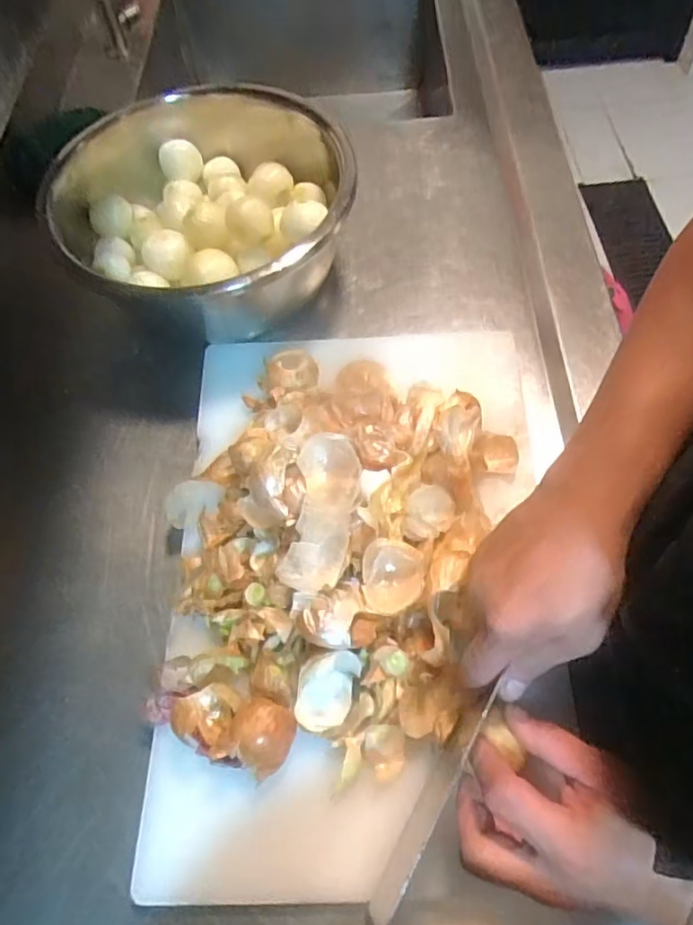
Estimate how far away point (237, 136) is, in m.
0.56
